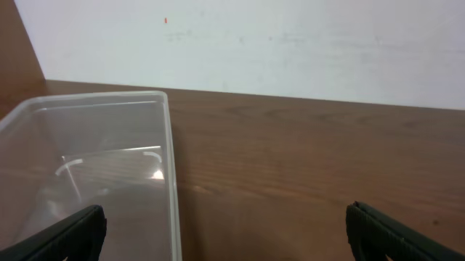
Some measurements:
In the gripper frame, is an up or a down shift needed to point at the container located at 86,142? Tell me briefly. You'd move down.
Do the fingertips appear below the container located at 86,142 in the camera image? Yes.
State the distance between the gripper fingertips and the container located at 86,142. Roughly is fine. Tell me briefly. 369 millimeters away.
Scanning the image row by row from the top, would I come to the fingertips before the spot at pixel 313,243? Yes.
